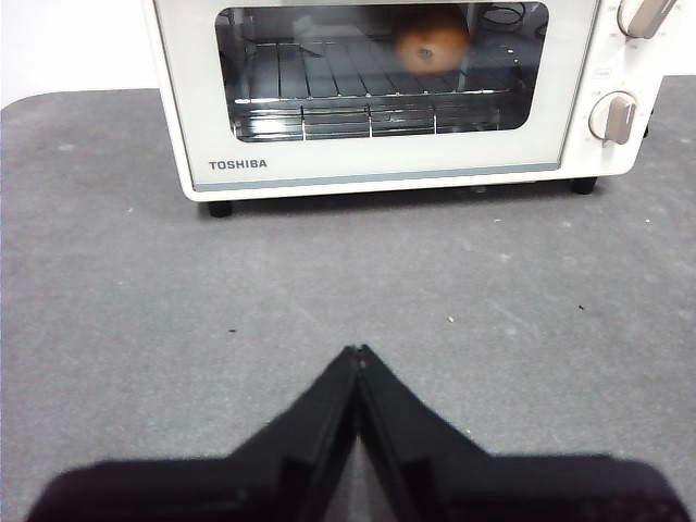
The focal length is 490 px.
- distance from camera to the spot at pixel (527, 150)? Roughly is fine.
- 39 cm.
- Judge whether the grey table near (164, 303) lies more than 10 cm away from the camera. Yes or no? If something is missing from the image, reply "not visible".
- Yes.
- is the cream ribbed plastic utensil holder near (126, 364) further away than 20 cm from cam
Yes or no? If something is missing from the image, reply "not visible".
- not visible
